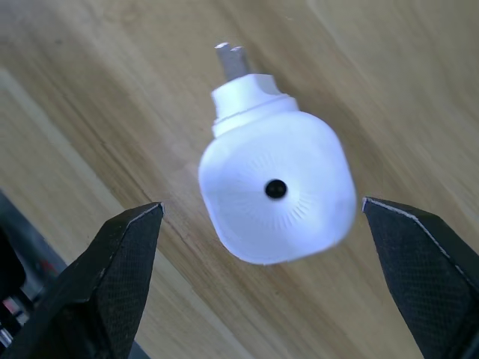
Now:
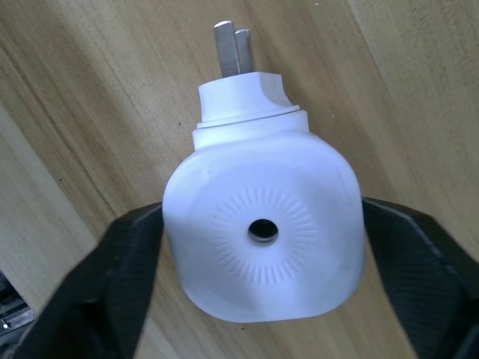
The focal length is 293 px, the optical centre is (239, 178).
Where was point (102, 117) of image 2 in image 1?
[140, 133]
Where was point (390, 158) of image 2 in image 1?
[372, 125]
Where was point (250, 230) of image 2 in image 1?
[266, 191]
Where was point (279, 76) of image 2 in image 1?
[270, 76]
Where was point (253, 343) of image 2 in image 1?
[289, 305]
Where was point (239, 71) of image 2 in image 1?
[239, 76]
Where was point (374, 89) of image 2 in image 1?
[348, 73]
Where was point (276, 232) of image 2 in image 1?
[287, 188]
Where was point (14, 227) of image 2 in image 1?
[81, 234]
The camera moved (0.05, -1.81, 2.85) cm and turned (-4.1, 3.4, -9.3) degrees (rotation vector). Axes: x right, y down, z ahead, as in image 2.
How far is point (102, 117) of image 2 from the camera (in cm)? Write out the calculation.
In image 1: (140, 133)
Lens distortion: small
With the camera's turn undone = (140, 133) rotated by (4.1, -3.4, 9.3) degrees = (129, 93)
Shift in x = 129 - 102 = 27 px
Pixels from centre = 129 - 239 = -110 px
Depth = (focal length · move right - pixels from centre · move ahead) / shift = (293 · 0.05 - (-110) · 2.85) / 27 = (14.65 - (-313.5)) / 27 = 328.15 / 27 = 12.2 cm
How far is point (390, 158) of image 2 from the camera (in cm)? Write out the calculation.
In image 1: (372, 125)
Lens distortion: small
With the camera's turn undone = (372, 125) rotated by (4.1, -3.4, 9.3) degrees = (361, 125)
Shift in y = 125 - 158 = -33 px
Pixels from centre = 125 - 178 = -53 px
Depth = (focal length · move down - pixels from centre · move ahead) / shift = (293 · (-1.81) - (-53) · 2.85) / (-33) = (-530.33 - (-151.05)) / (-33) = -379.28 / (-33) = 11.5 cm
